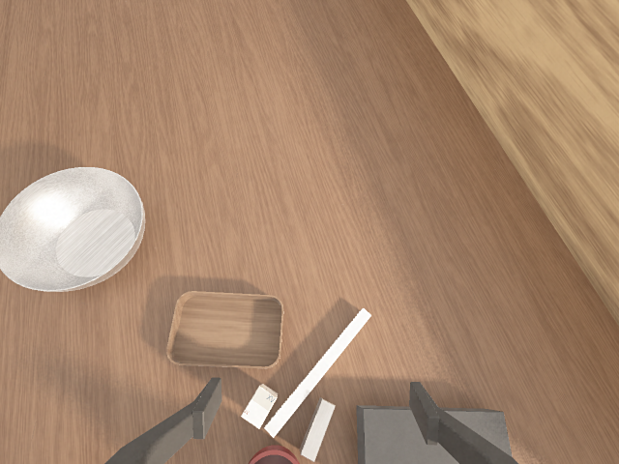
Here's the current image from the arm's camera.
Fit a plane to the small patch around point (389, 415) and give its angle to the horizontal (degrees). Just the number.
0
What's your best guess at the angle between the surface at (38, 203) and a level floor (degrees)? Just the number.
65
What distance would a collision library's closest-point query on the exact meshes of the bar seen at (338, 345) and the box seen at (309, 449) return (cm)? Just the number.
1.4
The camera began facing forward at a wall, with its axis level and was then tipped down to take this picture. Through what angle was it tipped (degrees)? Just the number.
66
